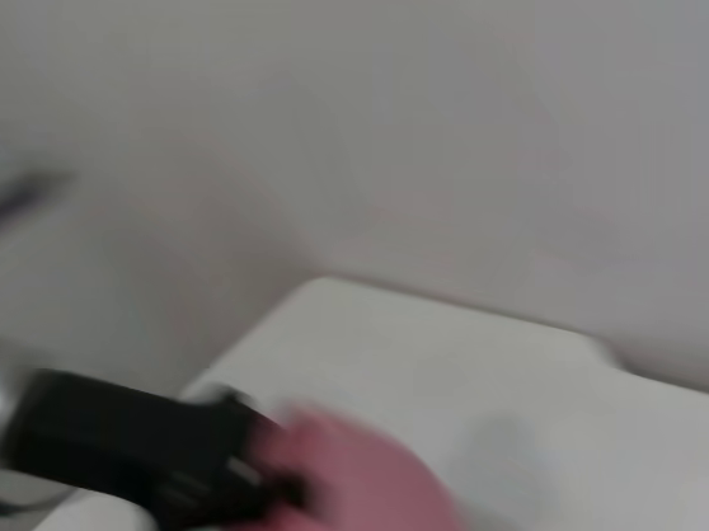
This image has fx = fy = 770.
At what distance from the camera does the spot at pixel x=578, y=154 appear? Tell me briefly.
That's 0.435 metres.
Let me check the distance from the spot at pixel x=552, y=508 to the spot at pixel x=317, y=172. Tell me briefly.
They're about 0.333 metres apart.
What's the distance to the spot at pixel x=65, y=0 from the camera position? Tell me briefly.
Its depth is about 0.732 metres.
What's the straight distance from the spot at pixel x=668, y=173 over to the spot at pixel x=356, y=233? Tell me briefly.
~0.314 metres
Which one is farther, camera-wise: the spot at pixel x=552, y=508 or the spot at pixel x=356, y=233? Tell me briefly.
The spot at pixel x=356, y=233, by depth.
How far is the spot at pixel x=145, y=367 from the spot at pixel x=65, y=0? Tell me briefly.
0.635 metres or so.
i need the depth for the spot at pixel x=145, y=367
Tell me briefly.
Maybe 1.217 metres.
